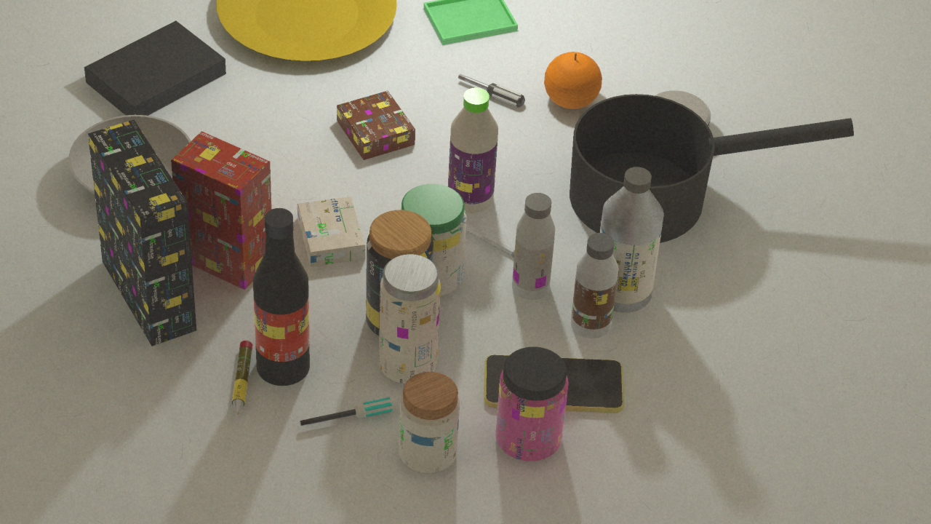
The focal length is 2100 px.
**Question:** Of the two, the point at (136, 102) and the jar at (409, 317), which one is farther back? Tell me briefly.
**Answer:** I'd go with the point at (136, 102).

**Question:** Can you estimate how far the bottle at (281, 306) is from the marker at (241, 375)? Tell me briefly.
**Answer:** 0.4 ft

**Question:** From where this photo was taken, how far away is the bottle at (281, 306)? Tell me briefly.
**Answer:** 7.4 ft, roughly.

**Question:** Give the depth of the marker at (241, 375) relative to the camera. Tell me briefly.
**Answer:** Roughly 7.7 ft from the viewpoint.

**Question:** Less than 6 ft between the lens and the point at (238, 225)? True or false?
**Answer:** False.

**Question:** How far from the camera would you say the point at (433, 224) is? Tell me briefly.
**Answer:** Roughly 7.8 ft.

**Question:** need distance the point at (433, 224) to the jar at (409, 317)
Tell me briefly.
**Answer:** Looks like 0.5 ft.

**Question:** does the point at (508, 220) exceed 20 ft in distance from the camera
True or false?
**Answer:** False.

